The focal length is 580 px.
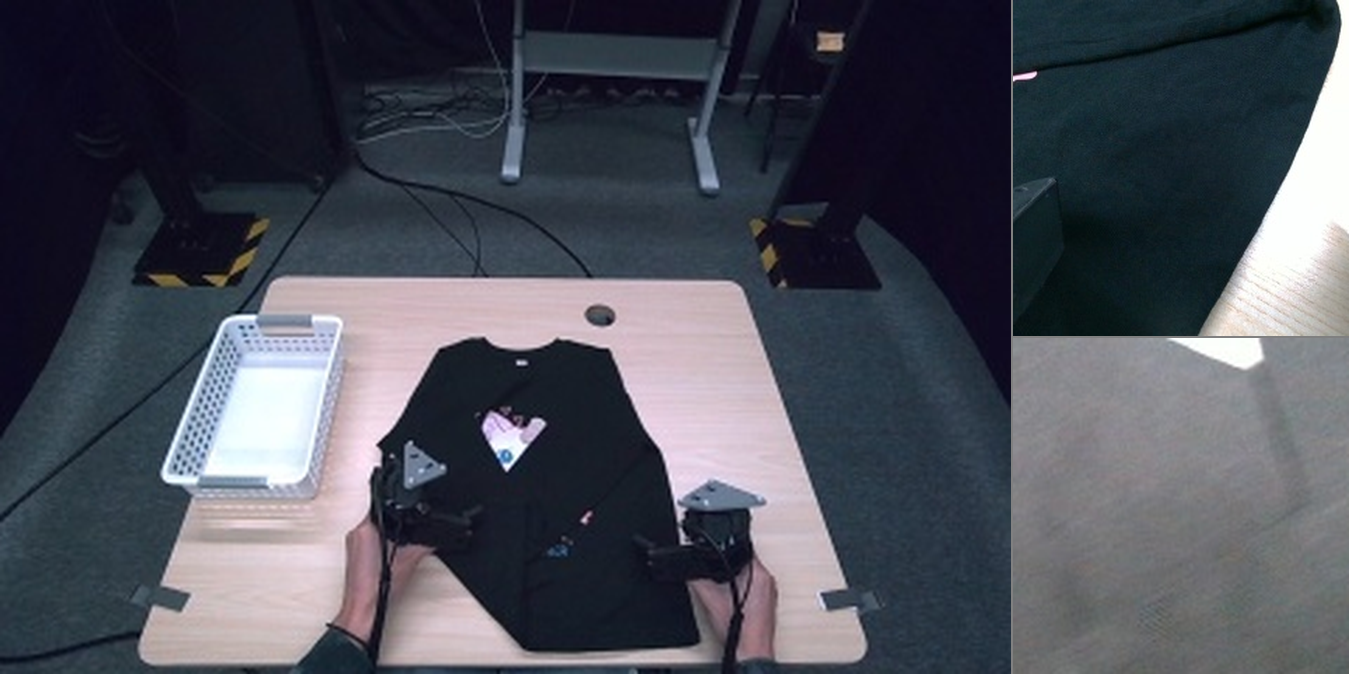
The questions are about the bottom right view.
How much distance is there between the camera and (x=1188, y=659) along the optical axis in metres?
0.114

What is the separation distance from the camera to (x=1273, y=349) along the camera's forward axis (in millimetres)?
164

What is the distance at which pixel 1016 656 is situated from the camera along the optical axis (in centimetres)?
10.6

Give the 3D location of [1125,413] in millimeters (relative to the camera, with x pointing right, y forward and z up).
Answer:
(-14, 142, 23)

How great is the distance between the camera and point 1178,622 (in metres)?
0.116

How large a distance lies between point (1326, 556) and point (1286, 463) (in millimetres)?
25

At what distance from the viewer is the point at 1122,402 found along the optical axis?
0.144 meters

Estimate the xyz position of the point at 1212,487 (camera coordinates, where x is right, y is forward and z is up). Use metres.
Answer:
(0.007, 0.135, 0.004)

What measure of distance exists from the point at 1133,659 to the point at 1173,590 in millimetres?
17

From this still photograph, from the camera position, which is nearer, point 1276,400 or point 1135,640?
point 1135,640

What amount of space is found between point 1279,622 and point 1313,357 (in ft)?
0.256

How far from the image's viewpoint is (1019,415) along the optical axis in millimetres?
136

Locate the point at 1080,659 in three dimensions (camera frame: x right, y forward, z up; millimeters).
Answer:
(-19, 108, -29)

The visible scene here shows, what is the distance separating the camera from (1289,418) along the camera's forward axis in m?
0.151

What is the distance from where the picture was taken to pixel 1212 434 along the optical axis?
0.472 ft

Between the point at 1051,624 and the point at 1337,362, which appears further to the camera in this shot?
the point at 1337,362

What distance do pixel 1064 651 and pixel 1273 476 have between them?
0.064 meters

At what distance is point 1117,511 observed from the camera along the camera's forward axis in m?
0.126

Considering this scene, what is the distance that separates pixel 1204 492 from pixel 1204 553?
1.5cm
